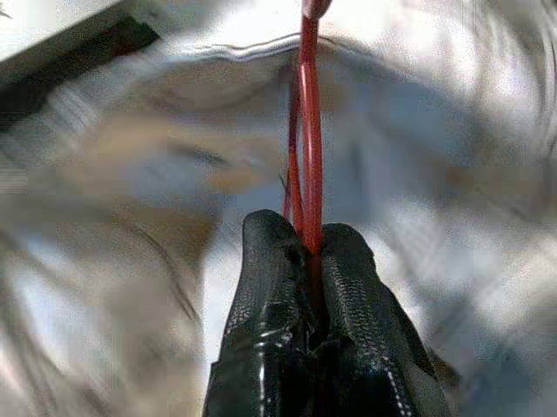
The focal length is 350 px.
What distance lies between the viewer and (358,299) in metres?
0.064

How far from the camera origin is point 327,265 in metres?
0.073

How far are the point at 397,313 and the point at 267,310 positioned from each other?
0.025 m

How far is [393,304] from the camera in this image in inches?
2.66

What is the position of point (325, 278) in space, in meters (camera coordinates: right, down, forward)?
(0.010, 0.015, 0.071)

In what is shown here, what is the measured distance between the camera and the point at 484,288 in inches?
6.85

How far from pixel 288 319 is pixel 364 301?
0.047ft

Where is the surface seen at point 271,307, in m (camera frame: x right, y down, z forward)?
(-0.001, 0.017, 0.061)

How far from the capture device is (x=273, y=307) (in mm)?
60

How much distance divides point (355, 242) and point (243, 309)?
31mm

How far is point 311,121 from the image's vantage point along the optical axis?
0.277 ft

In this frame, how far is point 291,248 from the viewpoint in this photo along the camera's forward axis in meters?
0.075

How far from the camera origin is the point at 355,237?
84 millimetres

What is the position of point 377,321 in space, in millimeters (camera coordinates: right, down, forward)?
(17, 20, 60)

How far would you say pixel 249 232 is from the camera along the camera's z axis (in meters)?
0.085

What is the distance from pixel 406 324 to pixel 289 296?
2.3 cm
